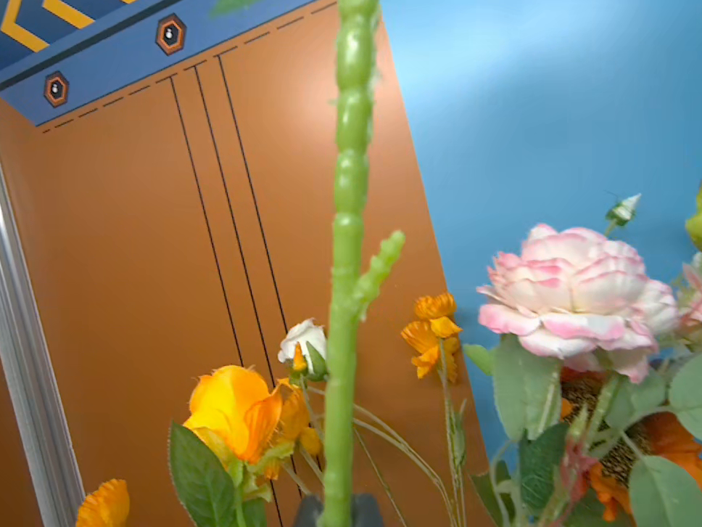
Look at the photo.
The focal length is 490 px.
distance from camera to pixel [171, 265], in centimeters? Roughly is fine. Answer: Somewhere near 64 cm.
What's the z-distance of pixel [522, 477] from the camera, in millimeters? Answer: 211 mm from the camera.
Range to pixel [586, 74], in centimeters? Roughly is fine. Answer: Close to 47 cm.
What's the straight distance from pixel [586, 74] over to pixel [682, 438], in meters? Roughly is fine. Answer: roughly 0.34 m
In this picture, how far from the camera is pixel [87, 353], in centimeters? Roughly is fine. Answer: The camera is 71 cm from pixel [87, 353].
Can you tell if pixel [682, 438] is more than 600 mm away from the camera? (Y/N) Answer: N
